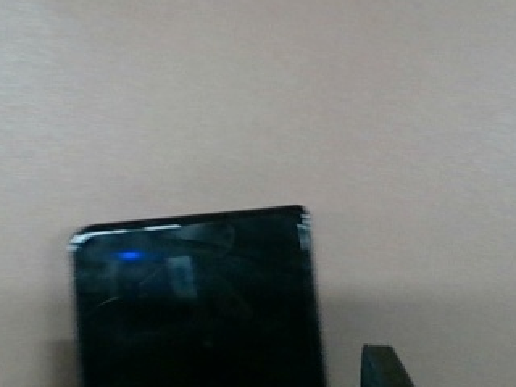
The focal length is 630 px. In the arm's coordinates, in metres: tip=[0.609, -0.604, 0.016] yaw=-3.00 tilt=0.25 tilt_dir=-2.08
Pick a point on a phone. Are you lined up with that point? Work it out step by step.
Phone: pixel (203, 381)
Going straight down, the gripper lands at: (176, 350)
Error right in the image ≈ 0.008 m
Error up in the image ≈ -0.009 m
Image right, in the arm's axes = (cos(yaw), sin(yaw)) = (cos(-3.00), sin(-3.00)) = (-0.990, -0.141)
Image up, in the arm's axes = (-sin(yaw), cos(yaw)) = (0.141, -0.990)
Move = error right · image right + error up · image up = 0.008 · (-0.990, -0.141) + (-0.009) · (0.141, -0.990) = (-0.009, 0.008) m
Goal = tip + move = (0.609, -0.604) + (-0.009, 0.008) = (0.600, -0.596) m
Distance to move = √((-0.009)² + 0.008²) = 0.012 m
Lined up (within 0.02 m)? 0.012 < 0.02, so yes
